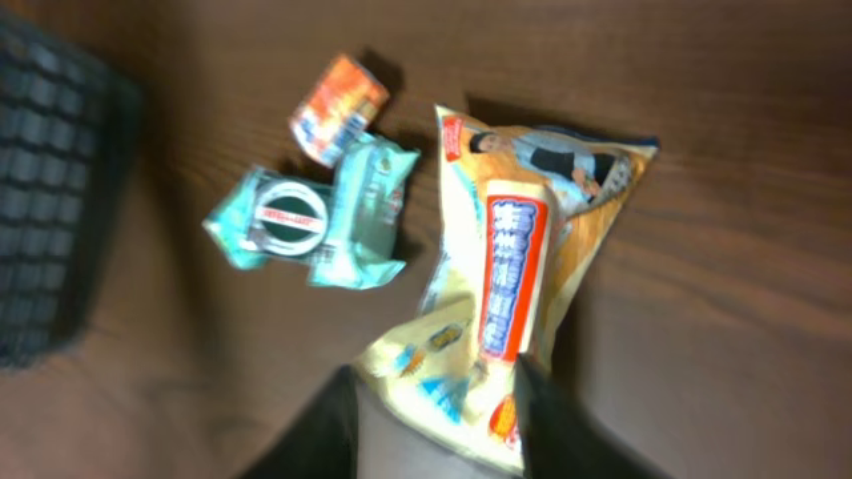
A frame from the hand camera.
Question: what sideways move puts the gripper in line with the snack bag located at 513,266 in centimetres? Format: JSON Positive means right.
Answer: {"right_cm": 4.5}

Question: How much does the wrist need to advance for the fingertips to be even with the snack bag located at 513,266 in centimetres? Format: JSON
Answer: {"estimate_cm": 12.0}

